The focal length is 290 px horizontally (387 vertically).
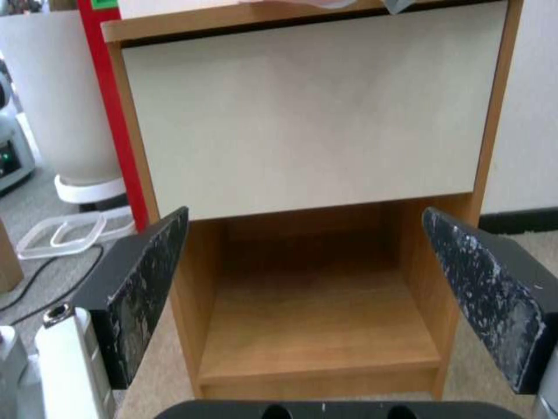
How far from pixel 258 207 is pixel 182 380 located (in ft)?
1.108

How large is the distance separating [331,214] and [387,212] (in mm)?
126

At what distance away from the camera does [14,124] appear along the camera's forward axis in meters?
1.238

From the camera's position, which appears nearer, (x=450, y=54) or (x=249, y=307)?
(x=450, y=54)

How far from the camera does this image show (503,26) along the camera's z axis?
0.823ft

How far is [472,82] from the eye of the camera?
267mm

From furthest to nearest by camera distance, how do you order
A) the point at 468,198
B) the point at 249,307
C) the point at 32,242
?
the point at 32,242 > the point at 249,307 > the point at 468,198

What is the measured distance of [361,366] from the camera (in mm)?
422

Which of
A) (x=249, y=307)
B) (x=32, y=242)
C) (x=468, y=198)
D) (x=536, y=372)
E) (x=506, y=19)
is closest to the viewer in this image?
(x=536, y=372)

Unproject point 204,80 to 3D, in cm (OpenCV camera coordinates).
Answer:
(-7.1, -9.1, 26.7)

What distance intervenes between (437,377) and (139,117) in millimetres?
485

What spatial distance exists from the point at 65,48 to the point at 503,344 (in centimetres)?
102.0

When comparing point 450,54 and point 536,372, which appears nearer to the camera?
point 536,372

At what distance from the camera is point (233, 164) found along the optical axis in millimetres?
298

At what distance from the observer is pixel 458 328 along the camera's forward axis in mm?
539

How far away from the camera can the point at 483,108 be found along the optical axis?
27.6cm

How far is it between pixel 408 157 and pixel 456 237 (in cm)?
21.8

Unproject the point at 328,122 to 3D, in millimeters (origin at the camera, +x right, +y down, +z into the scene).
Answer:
(48, -64, 282)

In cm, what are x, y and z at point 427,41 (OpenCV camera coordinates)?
(13.3, -11.3, 25.3)

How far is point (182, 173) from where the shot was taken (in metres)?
0.301

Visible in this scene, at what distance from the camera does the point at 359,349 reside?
1.447 ft

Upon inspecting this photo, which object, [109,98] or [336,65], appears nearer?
[336,65]

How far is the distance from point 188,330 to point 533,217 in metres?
0.831
